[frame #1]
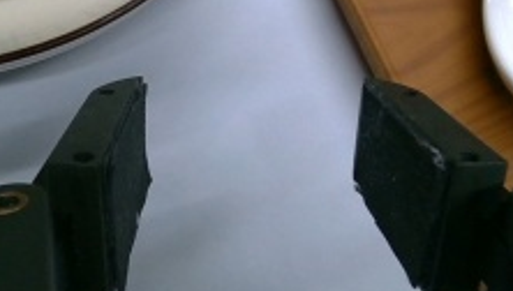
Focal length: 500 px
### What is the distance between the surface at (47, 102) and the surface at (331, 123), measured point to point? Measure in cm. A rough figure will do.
Around 8 cm, point to point.

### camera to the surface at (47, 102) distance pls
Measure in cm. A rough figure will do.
It's roughly 13 cm from the lens.

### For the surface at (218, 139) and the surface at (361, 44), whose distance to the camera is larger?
The surface at (361, 44).

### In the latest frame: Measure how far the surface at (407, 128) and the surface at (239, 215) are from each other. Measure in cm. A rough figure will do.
I get 6 cm.

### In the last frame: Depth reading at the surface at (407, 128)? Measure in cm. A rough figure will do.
It's 9 cm away.

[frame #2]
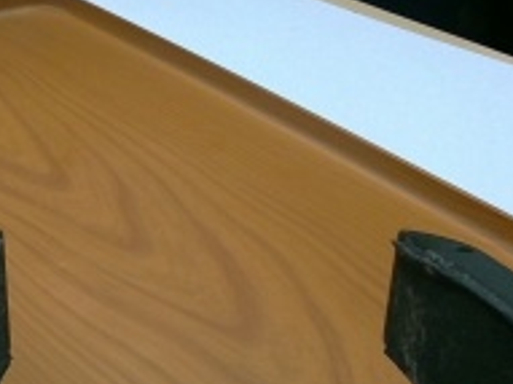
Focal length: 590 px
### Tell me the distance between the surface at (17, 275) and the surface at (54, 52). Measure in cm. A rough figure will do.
Around 20 cm, point to point.

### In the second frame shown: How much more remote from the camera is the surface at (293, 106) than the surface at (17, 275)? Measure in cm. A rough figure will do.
Something like 13 cm.

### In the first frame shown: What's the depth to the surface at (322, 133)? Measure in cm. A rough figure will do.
15 cm, roughly.

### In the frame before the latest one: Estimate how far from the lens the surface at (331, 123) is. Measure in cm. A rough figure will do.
It's roughly 15 cm from the lens.

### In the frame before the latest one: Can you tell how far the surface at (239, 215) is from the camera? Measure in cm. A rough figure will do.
Approximately 13 cm.

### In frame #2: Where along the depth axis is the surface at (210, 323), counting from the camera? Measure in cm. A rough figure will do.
Roughly 20 cm from the viewpoint.

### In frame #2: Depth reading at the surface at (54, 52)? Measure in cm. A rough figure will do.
Roughly 36 cm from the viewpoint.

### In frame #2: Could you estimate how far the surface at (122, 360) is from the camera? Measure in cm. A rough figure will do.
Estimated at 18 cm.

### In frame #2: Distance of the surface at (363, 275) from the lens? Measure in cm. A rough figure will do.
It's roughly 24 cm from the lens.

